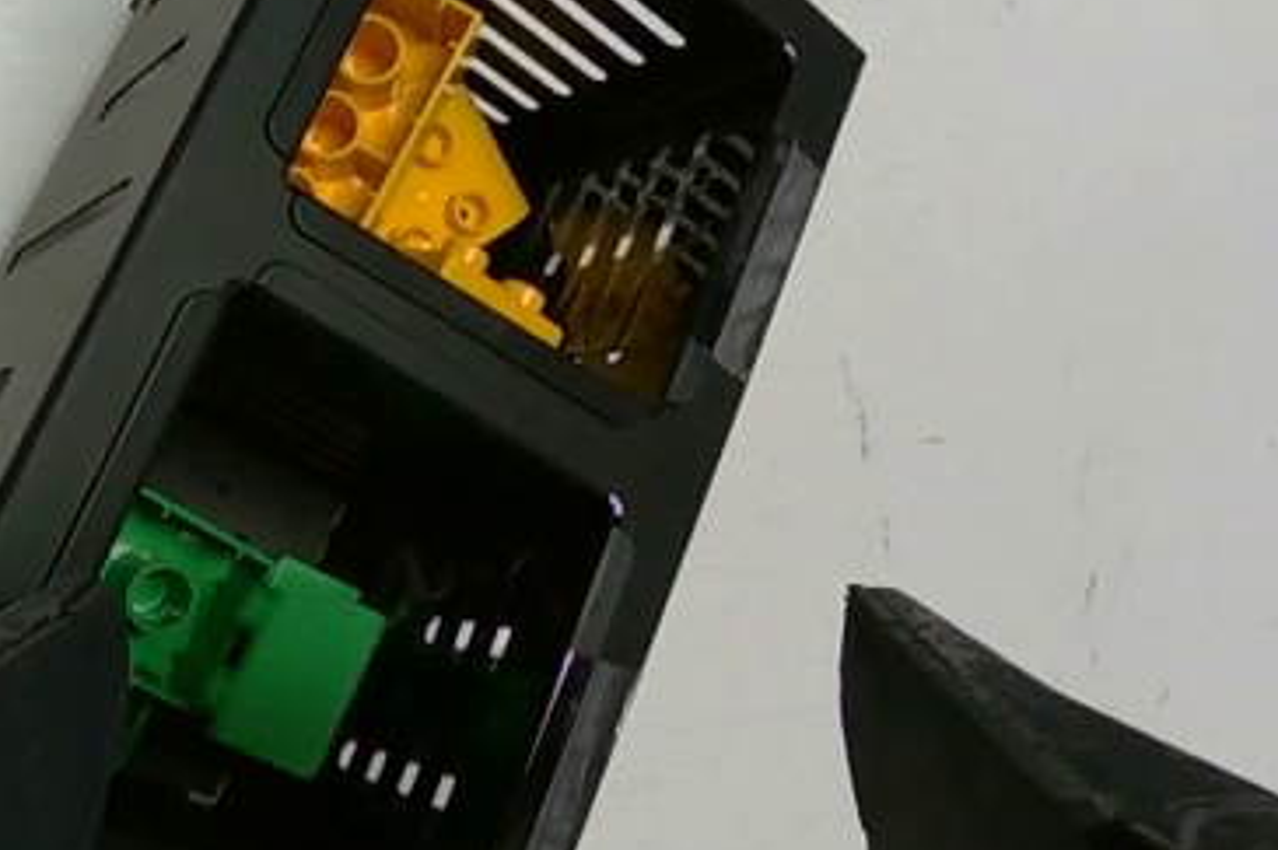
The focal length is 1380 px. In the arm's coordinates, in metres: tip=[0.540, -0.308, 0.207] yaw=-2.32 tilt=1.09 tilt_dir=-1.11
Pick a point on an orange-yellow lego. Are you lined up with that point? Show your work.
Orange-yellow lego: pixel (400, 152)
Spot straight below the gripper: (165, 605)
Error right in the image ≈ 0.040 m
Error up in the image ≈ 0.083 m
Image right, in the arm's axes = (cos(yaw), sin(yaw)) = (cos(-2.32), sin(-2.32)) = (-0.681, -0.732)
Image up, in the arm's axes = (-sin(yaw), cos(yaw)) = (0.732, -0.681)
Move = error right × image right + error up × image up = 0.040 × (-0.681, -0.732) + 0.083 × (0.732, -0.681) = (0.034, -0.086) m
New position = tip + move = (0.540, -0.308) + (0.034, -0.086) = (0.574, -0.394) m
Length of the move = √(0.034² + (-0.086)²) = 0.092 m
Lined up (within 0.02 m)? 0.092 ≥ 0.02, so no
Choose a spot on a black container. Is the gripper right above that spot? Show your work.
Black container: pixel (190, 327)
Spot straight below the gripper: (165, 605)
Error right in the image ≈ -0.015 m
Error up in the image ≈ 0.038 m
Image right, in the arm's axes = (cos(yaw), sin(yaw)) = (cos(-2.32), sin(-2.32)) = (-0.681, -0.732)
Image up, in the arm's axes = (-sin(yaw), cos(yaw)) = (0.732, -0.681)
Move = error right × image right + error up × image up = -0.015 × (-0.681, -0.732) + 0.038 × (0.732, -0.681) = (0.038, -0.015) m
New position = tip + move = (0.540, -0.308) + (0.038, -0.015) = (0.578, -0.323) m
Length of the move = √(0.038² + (-0.015)²) = 0.041 m
Lined up (within 0.02 m)? 0.041 ≥ 0.02, so no
